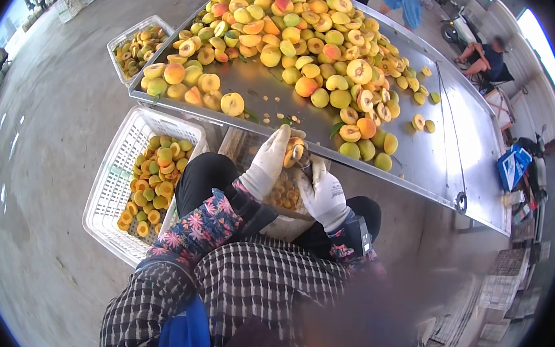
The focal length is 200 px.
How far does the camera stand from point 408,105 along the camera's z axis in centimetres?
66.1

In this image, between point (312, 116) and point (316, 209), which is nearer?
point (316, 209)

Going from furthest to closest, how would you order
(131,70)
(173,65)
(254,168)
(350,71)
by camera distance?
(131,70), (350,71), (173,65), (254,168)

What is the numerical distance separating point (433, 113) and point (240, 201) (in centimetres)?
90.9

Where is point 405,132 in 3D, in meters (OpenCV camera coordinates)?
(0.467, -0.146, 0.609)

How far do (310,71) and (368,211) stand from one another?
422 mm

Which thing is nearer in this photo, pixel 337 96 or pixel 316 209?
pixel 316 209

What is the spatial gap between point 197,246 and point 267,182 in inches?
6.44

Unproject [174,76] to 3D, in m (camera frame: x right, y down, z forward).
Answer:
(-0.267, -0.253, 0.427)

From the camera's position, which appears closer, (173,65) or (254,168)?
(254,168)

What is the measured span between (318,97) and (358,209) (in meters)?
0.327

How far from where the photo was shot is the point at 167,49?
1.654 feet

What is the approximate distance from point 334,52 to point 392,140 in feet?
1.052

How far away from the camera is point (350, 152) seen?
1.691 ft

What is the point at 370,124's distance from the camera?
51.6 cm

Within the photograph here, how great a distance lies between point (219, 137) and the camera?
690 millimetres

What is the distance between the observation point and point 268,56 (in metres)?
0.536

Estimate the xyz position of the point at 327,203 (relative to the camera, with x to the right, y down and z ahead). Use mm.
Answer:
(89, 54, 345)

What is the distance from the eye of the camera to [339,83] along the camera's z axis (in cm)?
51.3

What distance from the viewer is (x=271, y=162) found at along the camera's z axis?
330mm

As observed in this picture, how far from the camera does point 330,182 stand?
1.147 feet

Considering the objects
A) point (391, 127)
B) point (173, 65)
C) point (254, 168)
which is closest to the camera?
point (254, 168)

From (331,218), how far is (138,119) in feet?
2.563
